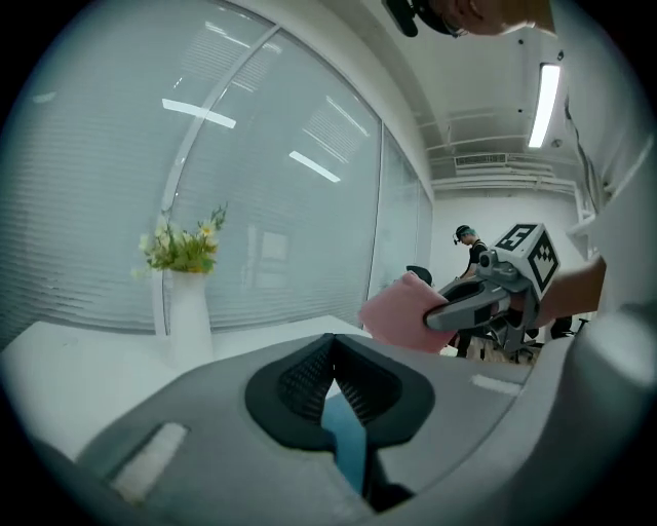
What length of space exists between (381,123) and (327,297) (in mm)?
1536

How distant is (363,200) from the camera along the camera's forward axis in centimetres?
98.4

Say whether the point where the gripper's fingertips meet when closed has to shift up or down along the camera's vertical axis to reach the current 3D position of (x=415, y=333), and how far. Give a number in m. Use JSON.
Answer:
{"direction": "down", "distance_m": 0.041}

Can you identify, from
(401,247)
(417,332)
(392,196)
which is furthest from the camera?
(401,247)

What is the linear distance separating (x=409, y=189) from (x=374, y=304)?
1.859 m

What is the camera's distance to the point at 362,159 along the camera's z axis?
0.943m

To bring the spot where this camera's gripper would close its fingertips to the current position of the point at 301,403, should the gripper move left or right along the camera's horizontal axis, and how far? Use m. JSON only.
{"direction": "left", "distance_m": 0.024}

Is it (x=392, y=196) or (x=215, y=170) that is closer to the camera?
(x=215, y=170)

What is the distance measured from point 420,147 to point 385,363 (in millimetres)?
2918

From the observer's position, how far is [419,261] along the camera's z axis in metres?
2.099

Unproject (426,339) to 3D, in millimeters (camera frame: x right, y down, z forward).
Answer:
(123, 102, 168)

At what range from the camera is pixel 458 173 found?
207.6 cm

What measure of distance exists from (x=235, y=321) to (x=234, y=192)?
1.524 feet

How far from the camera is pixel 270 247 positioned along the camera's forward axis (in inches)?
23.06

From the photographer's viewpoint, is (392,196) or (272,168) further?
(392,196)

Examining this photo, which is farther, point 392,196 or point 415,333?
point 392,196

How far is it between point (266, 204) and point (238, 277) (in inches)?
11.45

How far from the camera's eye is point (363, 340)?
103mm

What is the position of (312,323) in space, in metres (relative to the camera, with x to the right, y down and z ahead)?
(-0.085, 0.298, 0.697)

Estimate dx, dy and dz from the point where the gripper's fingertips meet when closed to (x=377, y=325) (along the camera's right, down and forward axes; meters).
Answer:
(0.056, 0.036, 0.088)

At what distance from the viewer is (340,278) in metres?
0.893

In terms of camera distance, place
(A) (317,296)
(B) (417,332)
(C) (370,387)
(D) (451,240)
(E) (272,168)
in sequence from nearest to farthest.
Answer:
(C) (370,387), (B) (417,332), (E) (272,168), (A) (317,296), (D) (451,240)

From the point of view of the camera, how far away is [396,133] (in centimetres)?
130.0

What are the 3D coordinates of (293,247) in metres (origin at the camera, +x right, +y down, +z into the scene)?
(-0.163, -0.056, 0.660)

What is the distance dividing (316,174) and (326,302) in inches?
26.41

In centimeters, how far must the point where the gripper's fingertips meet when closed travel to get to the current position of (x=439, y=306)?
13.3

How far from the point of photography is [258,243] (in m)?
0.548
